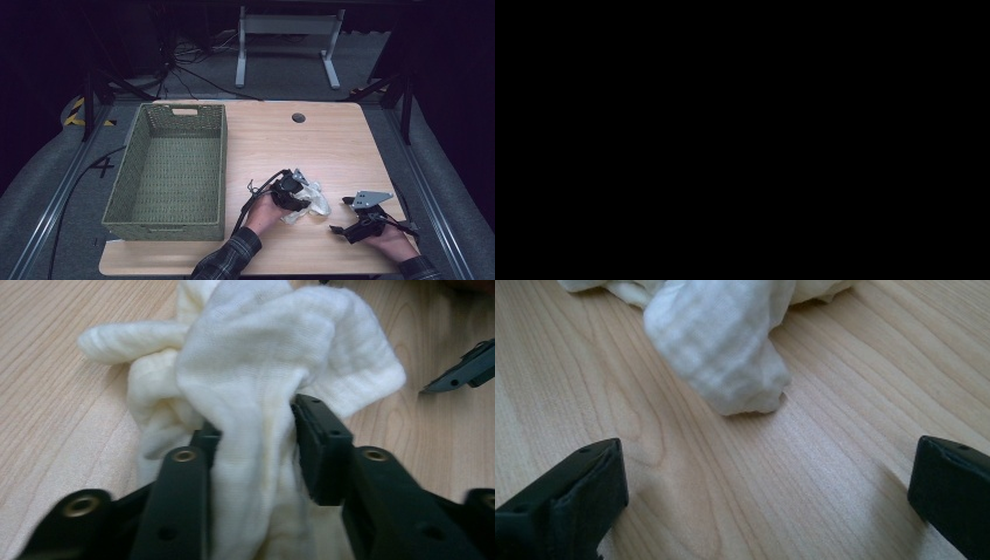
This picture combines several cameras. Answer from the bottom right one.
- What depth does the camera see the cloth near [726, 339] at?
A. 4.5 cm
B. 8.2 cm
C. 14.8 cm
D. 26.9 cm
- B.
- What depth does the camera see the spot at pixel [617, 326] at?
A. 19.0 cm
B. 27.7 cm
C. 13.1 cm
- C.
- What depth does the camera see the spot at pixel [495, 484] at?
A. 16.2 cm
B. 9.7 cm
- B.
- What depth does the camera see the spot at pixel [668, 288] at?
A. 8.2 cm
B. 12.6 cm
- A.
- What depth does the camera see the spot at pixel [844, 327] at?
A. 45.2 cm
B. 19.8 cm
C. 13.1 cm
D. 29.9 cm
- C.
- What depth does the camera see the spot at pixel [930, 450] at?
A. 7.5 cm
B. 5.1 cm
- A.
